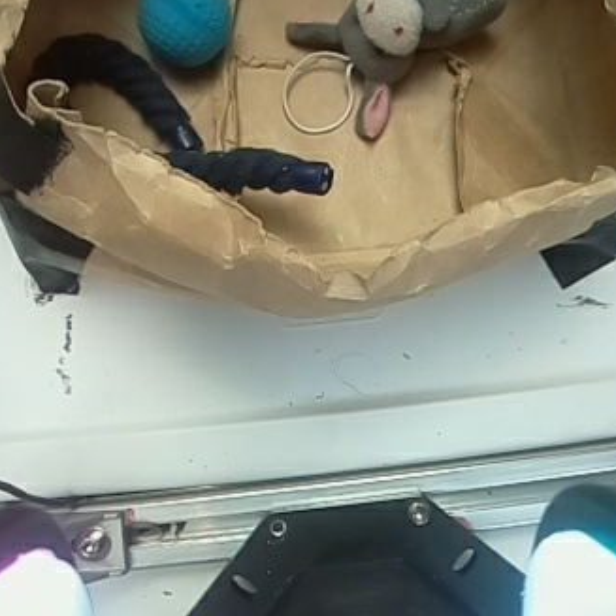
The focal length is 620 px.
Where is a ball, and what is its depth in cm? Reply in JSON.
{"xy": [185, 16], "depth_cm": 25.0}
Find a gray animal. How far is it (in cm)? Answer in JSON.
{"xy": [407, 10], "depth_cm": 24.6}
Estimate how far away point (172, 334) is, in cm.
28.0
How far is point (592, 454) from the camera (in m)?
0.273
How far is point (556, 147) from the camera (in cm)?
27.7
